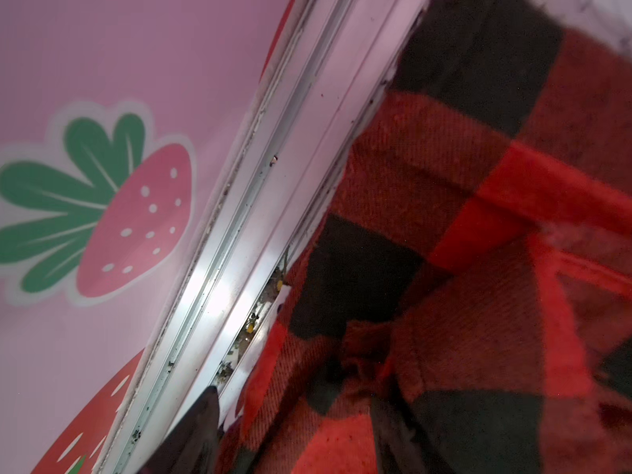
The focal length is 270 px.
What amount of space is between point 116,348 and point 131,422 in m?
0.11

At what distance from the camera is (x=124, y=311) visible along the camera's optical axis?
0.12m

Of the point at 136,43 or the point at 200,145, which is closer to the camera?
the point at 136,43

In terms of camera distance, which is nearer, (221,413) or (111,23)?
(111,23)

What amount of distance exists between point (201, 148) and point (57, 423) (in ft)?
0.47

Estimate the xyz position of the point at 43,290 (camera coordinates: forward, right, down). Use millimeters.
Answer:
(77, -86, 16)

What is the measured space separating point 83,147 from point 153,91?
0.084 ft

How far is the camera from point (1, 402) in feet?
0.27

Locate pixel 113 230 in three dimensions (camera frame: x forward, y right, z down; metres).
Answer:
(0.092, -0.074, -0.002)

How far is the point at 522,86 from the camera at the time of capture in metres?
0.07

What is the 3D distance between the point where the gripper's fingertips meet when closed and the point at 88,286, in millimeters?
87

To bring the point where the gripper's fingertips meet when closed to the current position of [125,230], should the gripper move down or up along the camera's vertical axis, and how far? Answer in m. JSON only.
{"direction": "up", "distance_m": 0.057}

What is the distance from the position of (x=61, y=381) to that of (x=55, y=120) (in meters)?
0.11

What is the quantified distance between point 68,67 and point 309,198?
8.4 centimetres

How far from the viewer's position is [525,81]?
0.07 m

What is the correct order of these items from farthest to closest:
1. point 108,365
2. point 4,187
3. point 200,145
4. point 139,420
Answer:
point 139,420
point 108,365
point 200,145
point 4,187

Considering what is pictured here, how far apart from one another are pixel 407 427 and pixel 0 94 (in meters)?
0.12

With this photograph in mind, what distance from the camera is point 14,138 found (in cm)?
5.2

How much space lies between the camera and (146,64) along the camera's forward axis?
73 millimetres

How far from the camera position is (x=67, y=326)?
9.4 cm

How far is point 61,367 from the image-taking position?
4.00 inches

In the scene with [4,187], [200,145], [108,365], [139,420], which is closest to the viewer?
[4,187]

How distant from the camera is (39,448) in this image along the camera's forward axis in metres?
0.12

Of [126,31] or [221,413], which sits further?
[221,413]

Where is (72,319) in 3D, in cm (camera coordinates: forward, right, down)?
(9.4, -9.4, 3.0)

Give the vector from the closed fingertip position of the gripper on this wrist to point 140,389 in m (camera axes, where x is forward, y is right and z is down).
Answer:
(0.098, -0.127, 0.055)

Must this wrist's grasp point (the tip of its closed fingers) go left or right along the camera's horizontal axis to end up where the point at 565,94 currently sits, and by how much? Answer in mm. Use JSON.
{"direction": "right", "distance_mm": 65}
